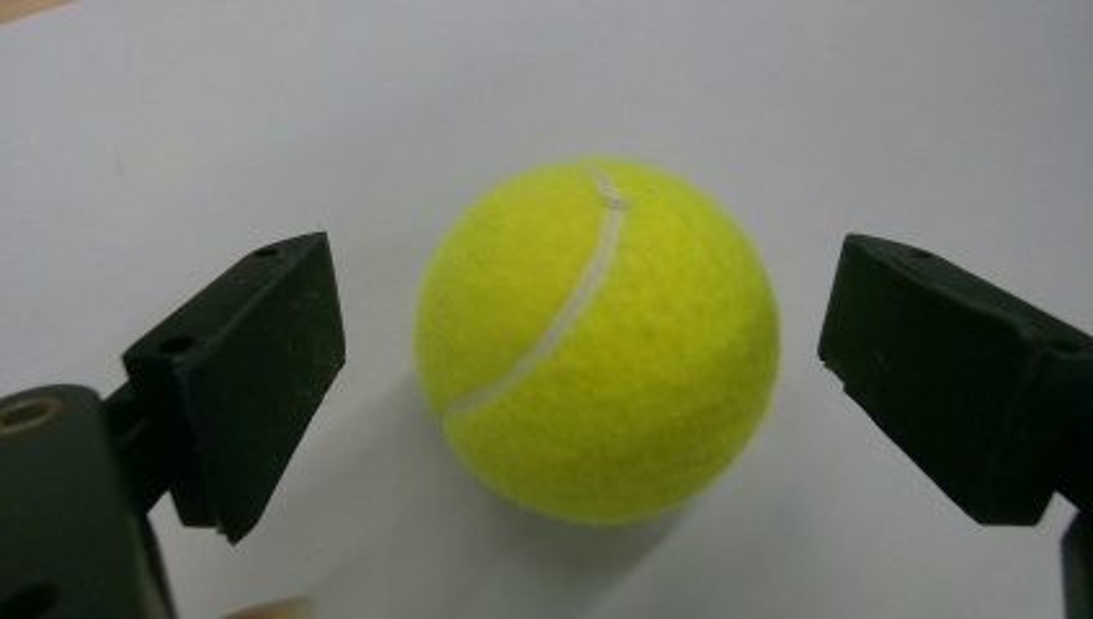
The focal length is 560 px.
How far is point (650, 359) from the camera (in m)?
0.078
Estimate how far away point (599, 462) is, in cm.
8.3
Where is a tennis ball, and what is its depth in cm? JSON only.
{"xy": [596, 336], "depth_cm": 7.7}
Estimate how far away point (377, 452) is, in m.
0.127
